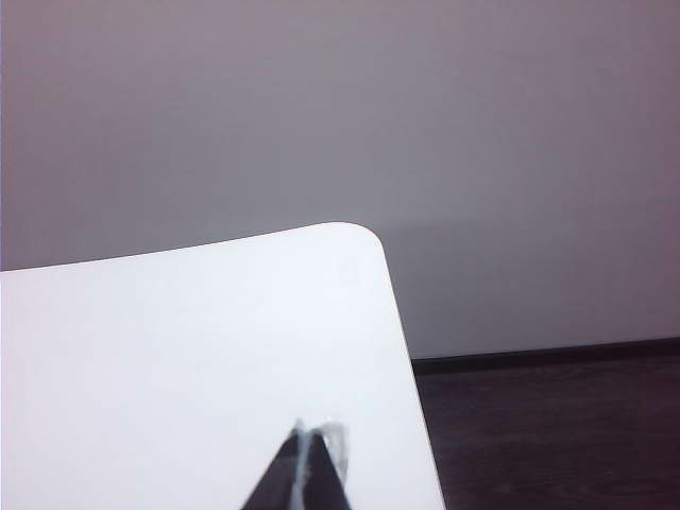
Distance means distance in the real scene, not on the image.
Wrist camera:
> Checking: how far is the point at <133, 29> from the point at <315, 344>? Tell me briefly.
roughly 52.0 centimetres
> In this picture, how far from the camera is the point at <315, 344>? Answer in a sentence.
The depth is 36.8 centimetres.
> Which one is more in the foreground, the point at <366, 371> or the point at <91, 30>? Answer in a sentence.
It looks like the point at <366, 371> is nearer.
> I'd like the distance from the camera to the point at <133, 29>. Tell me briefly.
63.8 centimetres.
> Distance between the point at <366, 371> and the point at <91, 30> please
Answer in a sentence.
It's about 58.8 centimetres.
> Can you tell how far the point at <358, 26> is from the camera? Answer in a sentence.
Its depth is about 65.5 centimetres.
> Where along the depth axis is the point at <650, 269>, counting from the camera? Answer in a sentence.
It's 97.1 centimetres away.
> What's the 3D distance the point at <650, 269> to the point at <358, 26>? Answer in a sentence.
I get 75.2 centimetres.
